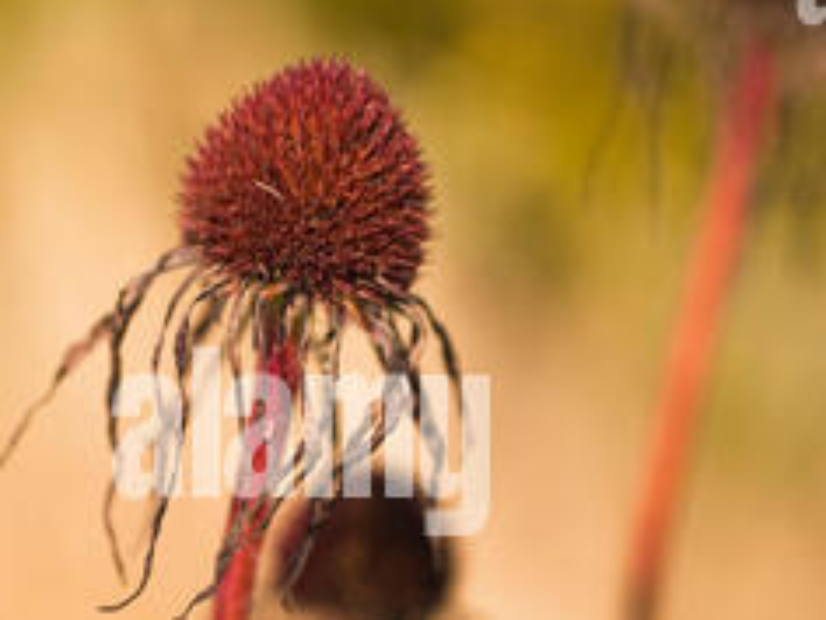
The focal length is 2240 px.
### Not the length, the width: how wide is the spiky seed cone at [309, 187]?
2.8 cm

### What's the real length of the echinacea flower at [285, 264], longest dimension?
6.5 cm

### For this image, determine the depth of the spiky seed cone at [309, 187].
25.1 cm

### I want to know how far the echinacea flower at [285, 264] is from the camera.
25.2 cm

